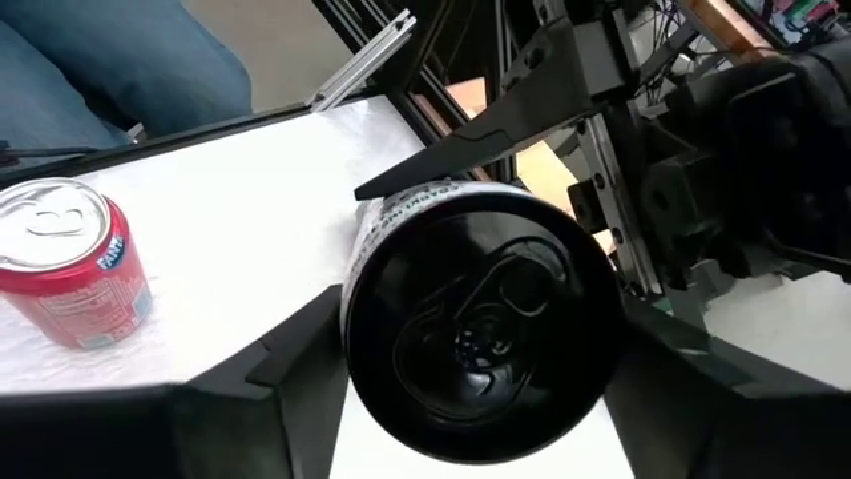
Is the red can near x=72, y=274 on the gripper's right or left side?
left
Hey, is the black-topped can near x=483, y=321 within 5 cm of your fingertips right now?
yep
Report the distance the red can near x=72, y=274 lies ahead of the fingertips along the gripper's heading. (Unit: cm)
10.4
